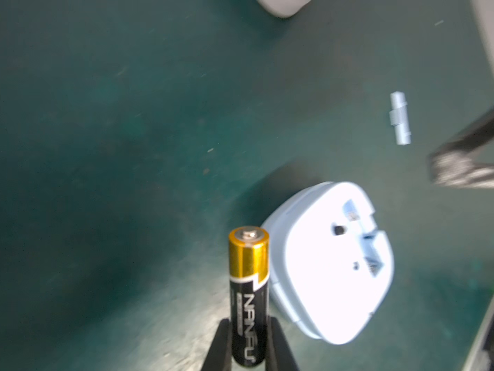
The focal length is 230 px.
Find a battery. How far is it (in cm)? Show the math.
Pixel: (248, 239)
Opposite edges: (248, 226), (248, 366)
Size in pixels = 366 - 226 = 140 px
Actual size ~ 5.0 cm
Distance from the camera = focal length * actual size / size in pixels = 230 * 5.0 / 140 = 8.2 cm
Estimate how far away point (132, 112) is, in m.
0.139
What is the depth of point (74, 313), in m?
0.118
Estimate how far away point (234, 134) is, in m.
0.169
